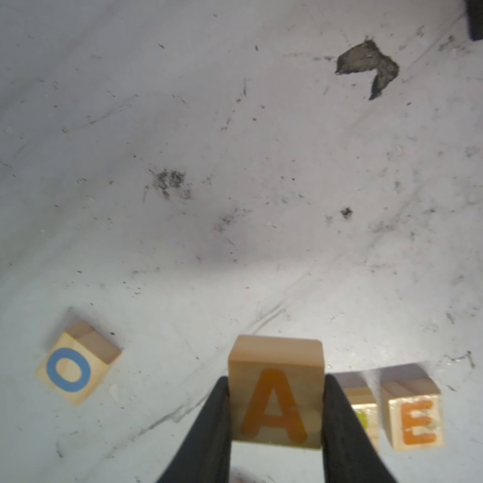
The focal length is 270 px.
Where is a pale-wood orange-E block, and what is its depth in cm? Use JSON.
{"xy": [411, 399], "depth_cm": 14.7}
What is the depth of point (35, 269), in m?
0.16
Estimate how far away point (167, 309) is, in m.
0.16
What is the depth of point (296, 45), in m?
0.14
